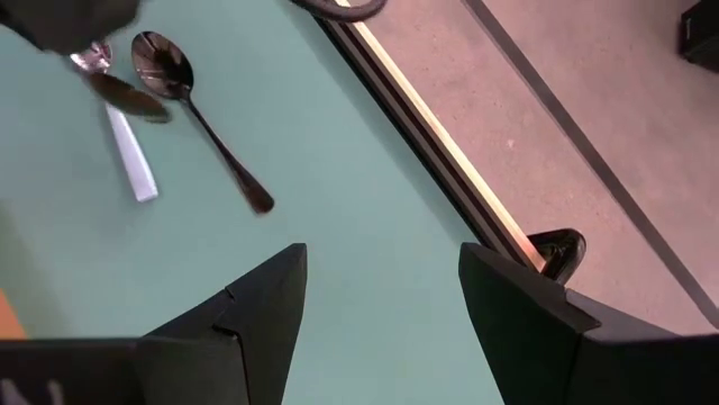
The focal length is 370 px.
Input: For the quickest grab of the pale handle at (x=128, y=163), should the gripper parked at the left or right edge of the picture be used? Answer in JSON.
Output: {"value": "left"}
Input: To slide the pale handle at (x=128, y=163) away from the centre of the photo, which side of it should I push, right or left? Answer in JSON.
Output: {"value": "right"}
